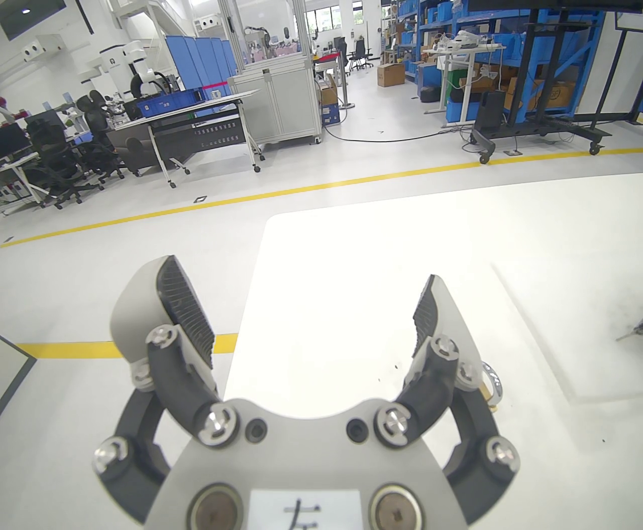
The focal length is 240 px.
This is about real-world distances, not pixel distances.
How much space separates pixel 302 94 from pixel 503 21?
2516 mm

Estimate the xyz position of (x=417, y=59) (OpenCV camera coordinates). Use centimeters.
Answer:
(214.7, -428.9, 473.6)

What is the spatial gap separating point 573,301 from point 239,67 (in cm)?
352.7

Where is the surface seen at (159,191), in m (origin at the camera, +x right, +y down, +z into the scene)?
(-1.829, -0.883, 2.784)

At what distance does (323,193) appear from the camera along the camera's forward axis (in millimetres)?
2058

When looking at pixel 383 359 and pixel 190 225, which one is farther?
pixel 190 225

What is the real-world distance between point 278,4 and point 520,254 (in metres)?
3.67

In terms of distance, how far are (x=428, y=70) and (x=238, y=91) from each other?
3.22 meters

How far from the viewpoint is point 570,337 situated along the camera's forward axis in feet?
0.85

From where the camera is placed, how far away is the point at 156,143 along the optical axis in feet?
8.66

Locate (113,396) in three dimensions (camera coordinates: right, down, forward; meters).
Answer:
(-0.933, 0.611, 1.059)

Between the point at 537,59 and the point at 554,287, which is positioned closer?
the point at 554,287

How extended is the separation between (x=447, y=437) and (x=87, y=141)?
5.08m

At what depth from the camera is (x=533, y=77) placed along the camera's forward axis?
2.04 m

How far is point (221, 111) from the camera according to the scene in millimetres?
2481

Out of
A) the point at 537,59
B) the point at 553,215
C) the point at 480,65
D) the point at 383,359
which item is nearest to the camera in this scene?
the point at 383,359

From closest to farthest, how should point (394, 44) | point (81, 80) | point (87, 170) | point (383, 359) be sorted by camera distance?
point (383, 359) < point (81, 80) < point (87, 170) < point (394, 44)

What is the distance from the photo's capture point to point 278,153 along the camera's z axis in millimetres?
2966

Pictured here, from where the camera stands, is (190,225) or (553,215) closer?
(553,215)

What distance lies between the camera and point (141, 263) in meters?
1.79

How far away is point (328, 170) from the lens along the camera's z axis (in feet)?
7.79

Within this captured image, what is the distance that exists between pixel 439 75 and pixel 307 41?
8.737 feet

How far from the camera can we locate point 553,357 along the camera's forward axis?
249 mm
